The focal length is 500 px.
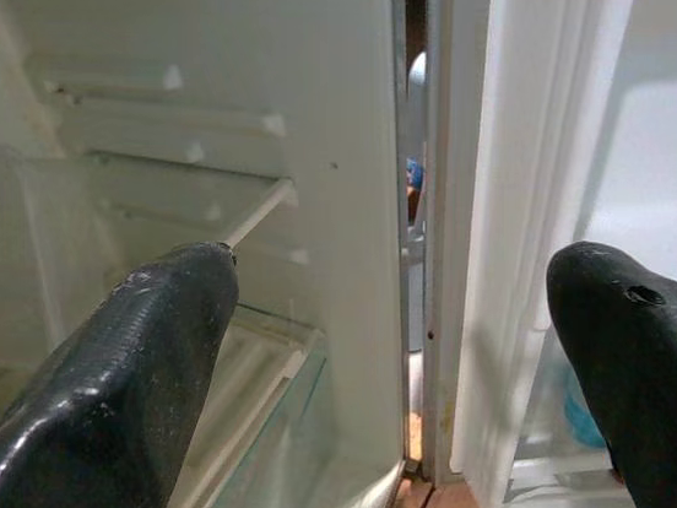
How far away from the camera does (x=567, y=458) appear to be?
45.9cm

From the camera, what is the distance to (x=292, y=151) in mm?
380

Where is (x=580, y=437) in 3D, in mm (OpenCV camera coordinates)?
(230, 175, 466)

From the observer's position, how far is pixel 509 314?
0.340 m

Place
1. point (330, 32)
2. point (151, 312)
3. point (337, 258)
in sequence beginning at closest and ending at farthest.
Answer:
point (151, 312) → point (330, 32) → point (337, 258)

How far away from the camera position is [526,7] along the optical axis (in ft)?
0.794

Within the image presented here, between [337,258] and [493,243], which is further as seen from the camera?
[337,258]

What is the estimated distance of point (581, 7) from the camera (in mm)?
201

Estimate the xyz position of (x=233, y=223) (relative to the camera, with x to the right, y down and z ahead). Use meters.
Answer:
(-0.077, -0.022, 0.370)

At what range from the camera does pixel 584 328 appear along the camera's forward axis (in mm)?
87

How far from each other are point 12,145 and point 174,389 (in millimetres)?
469

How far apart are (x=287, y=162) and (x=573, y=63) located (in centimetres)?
22.6

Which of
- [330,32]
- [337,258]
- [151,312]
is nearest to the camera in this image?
[151,312]

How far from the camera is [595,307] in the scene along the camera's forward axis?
0.082 m

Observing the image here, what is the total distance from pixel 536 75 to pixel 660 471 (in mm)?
222

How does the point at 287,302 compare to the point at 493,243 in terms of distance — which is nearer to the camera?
the point at 493,243

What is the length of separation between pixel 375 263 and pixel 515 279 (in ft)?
0.436

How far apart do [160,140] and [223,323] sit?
0.370 metres

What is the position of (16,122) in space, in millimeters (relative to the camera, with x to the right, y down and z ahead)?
(-283, -116, 445)

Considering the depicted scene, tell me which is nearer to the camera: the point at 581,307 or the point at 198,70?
the point at 581,307

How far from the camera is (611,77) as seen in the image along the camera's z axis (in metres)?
0.207

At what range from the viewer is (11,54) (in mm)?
421

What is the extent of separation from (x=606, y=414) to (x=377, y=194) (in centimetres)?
30.3
